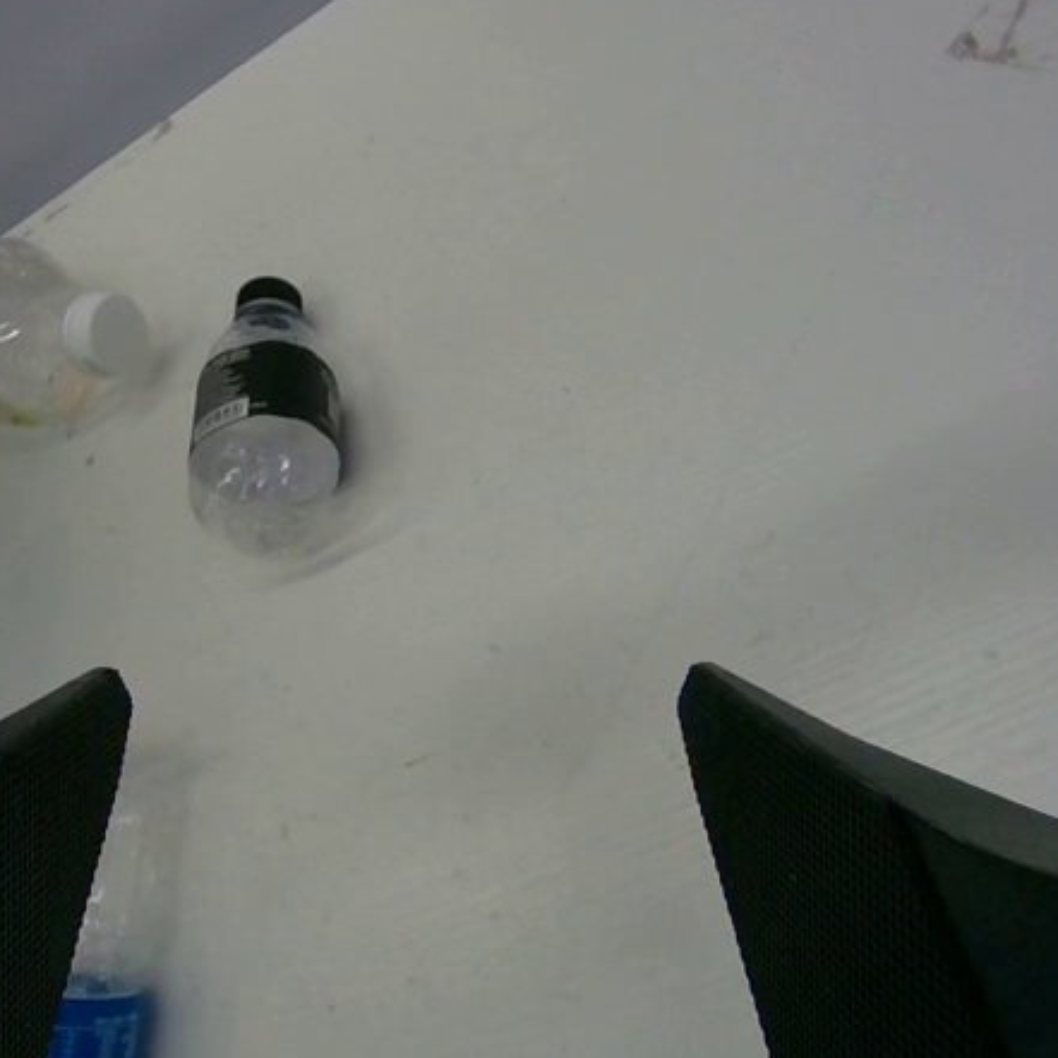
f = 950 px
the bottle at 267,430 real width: 59 mm
